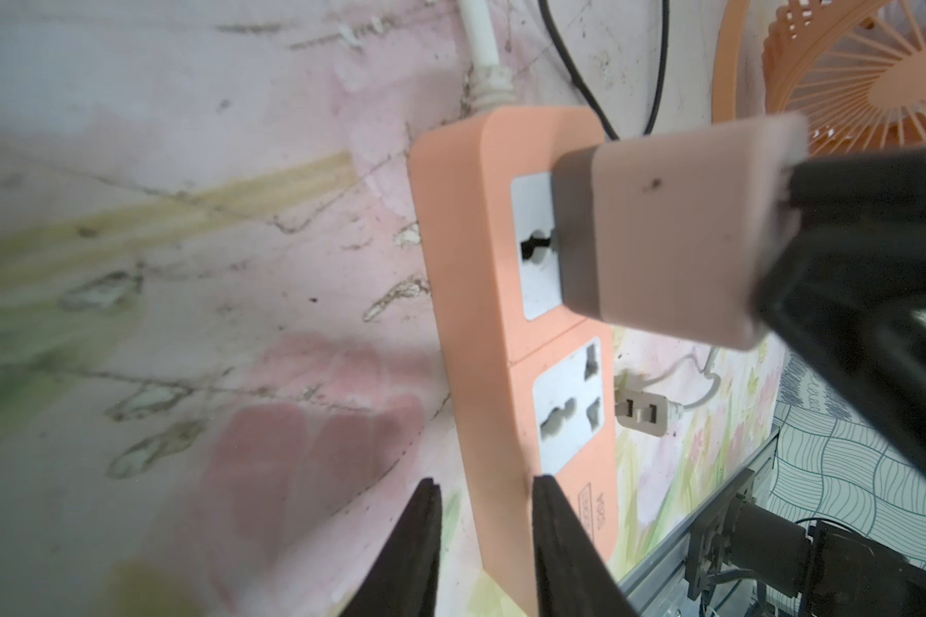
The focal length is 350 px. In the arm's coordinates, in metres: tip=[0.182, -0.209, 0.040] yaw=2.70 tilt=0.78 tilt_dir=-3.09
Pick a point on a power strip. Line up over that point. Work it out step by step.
Power strip: at (465, 239)
Spot straight below the gripper: (435, 456)
Offset right in the picture ≈ -0.004 m
Offset up in the picture ≈ 0.065 m
Picture right, in the arm's axes = (cos(yaw), sin(yaw)) = (cos(2.70), sin(2.70)) = (-0.904, 0.427)
Picture up, in the arm's axes = (-sin(yaw), cos(yaw)) = (-0.427, -0.904)
Move = offset right · picture right + offset up · picture up = -0.004 · (-0.904, 0.427) + 0.065 · (-0.427, -0.904) = (-0.024, -0.060) m
New position = tip + move = (0.182, -0.209) + (-0.024, -0.060) = (0.158, -0.269) m
Distance to move = √((-0.024)² + (-0.060)²) = 0.065 m
Lined up already (within 0.02 m)? 0.065 ≥ 0.02, so no
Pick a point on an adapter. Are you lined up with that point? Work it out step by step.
Adapter: at (667, 230)
Spot straight below the gripper: (435, 456)
Offset right in the picture ≈ 0.014 m
Offset up in the picture ≈ 0.065 m
Picture right, in the arm's axes = (cos(yaw), sin(yaw)) = (cos(2.70), sin(2.70)) = (-0.904, 0.427)
Picture up, in the arm's axes = (-sin(yaw), cos(yaw)) = (-0.427, -0.904)
Move = offset right · picture right + offset up · picture up = 0.014 · (-0.904, 0.427) + 0.065 · (-0.427, -0.904) = (-0.040, -0.053) m
New position = tip + move = (0.182, -0.209) + (-0.040, -0.053) = (0.142, -0.262) m
Distance to move = √((-0.040)² + (-0.053)²) = 0.066 m
Lined up (within 0.02 m)? 0.066 ≥ 0.02, so no
